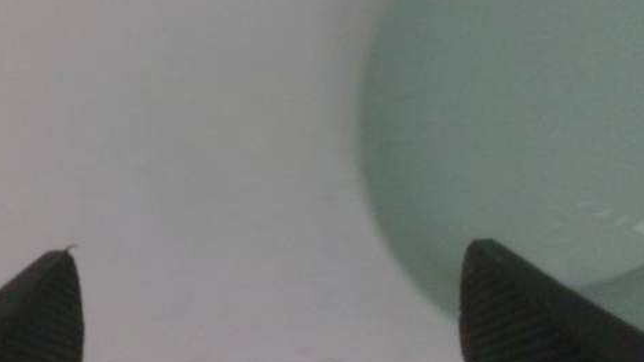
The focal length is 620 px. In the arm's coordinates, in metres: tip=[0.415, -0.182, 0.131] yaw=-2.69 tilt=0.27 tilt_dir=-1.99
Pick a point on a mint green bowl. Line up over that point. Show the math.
Mint green bowl: at (540, 91)
Going straight down, the gripper lands at: (198, 163)
Error right in the image ≈ 0.132 m
Error up in the image ≈ 0.019 m
Image right, in the arm's axes = (cos(yaw), sin(yaw)) = (cos(-2.69), sin(-2.69)) = (-0.900, -0.436)
Image up, in the arm's axes = (-sin(yaw), cos(yaw)) = (0.436, -0.900)
Move = error right · image right + error up · image up = 0.132 · (-0.900, -0.436) + 0.019 · (0.436, -0.900) = (-0.111, -0.075) m
Goal = tip + move = (0.415, -0.182) + (-0.111, -0.075) = (0.304, -0.257) m
Distance to move = √((-0.111)² + (-0.075)²) = 0.134 m
Lined up to begin with (within 0.02 m)? 0.134 ≥ 0.02, so no
